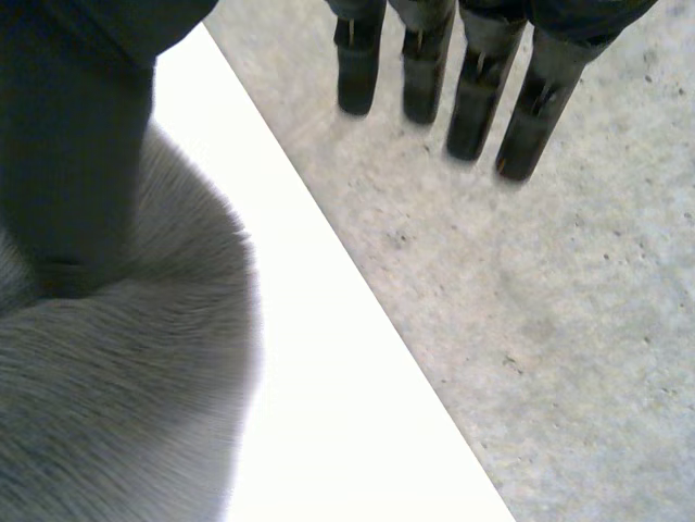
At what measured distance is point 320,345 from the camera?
1.358ft

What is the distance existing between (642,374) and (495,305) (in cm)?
17.0

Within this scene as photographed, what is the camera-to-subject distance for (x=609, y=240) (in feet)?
1.531

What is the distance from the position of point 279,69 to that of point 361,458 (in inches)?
20.30

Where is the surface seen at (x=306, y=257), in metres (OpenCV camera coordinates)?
(-0.043, 0.000, 0.494)

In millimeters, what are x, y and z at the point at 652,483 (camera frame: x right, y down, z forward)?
(346, 253, 476)

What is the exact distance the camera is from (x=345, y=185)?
1.931 ft

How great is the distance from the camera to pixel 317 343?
1.355 feet

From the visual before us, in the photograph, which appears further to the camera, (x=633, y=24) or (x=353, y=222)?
(x=353, y=222)

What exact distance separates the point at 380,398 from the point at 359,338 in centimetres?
7.0

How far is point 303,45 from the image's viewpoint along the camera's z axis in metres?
0.591

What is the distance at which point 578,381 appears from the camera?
49.6 cm

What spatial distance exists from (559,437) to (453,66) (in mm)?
463

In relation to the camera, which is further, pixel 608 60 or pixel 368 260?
pixel 368 260

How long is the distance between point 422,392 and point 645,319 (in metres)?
0.262

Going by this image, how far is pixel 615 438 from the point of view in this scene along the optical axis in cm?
48.6

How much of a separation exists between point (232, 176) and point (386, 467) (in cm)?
32.8

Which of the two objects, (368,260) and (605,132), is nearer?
(605,132)

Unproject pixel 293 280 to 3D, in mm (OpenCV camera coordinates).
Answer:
(-52, 23, 444)

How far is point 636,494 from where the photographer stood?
0.484 meters

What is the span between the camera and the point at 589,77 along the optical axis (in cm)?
45.7
